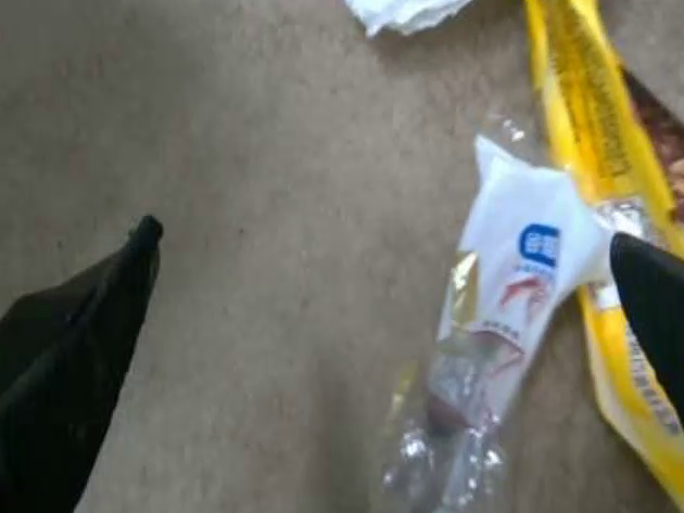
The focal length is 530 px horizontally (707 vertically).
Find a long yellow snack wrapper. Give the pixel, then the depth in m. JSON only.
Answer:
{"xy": [608, 152], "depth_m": 0.160}

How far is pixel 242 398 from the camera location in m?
0.170

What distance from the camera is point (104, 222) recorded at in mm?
194

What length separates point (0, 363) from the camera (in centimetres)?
8.1

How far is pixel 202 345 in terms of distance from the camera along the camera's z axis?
0.580 ft

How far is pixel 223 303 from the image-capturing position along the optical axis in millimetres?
180

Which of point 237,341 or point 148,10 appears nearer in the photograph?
point 237,341

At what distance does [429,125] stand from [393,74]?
21 millimetres

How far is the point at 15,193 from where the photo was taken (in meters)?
0.202

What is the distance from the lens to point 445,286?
0.174m

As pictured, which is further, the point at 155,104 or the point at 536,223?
the point at 155,104

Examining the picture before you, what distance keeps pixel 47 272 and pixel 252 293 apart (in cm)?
7.7

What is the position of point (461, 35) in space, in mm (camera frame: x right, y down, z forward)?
(45, -63, 199)

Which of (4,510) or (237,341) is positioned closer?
(4,510)

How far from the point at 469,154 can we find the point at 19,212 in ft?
0.551

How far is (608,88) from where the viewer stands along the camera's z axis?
0.158 m

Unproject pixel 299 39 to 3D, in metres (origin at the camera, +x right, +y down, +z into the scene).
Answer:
(-0.017, -0.064, 0.208)

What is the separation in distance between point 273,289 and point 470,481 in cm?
7.8
